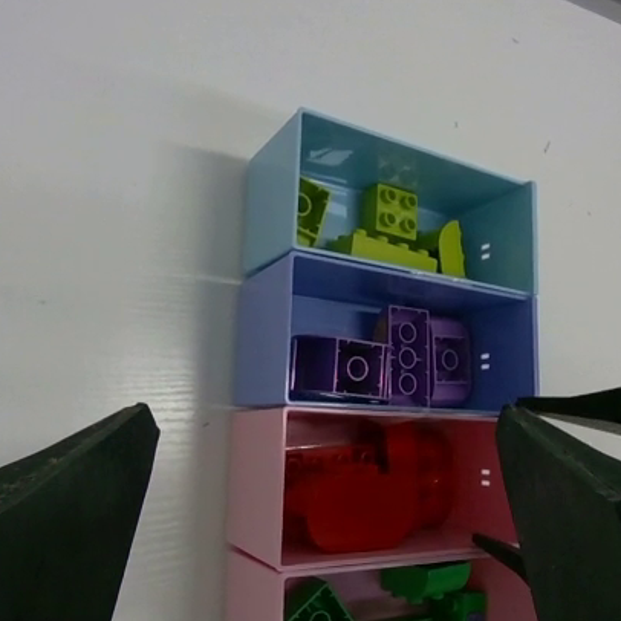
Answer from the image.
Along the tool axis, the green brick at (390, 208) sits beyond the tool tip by 9.1 inches.
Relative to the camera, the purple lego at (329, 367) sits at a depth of 12.7 inches.
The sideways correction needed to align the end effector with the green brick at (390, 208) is 1.4 inches right.
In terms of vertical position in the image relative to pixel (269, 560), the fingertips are further up.
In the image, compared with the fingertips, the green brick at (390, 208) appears higher.
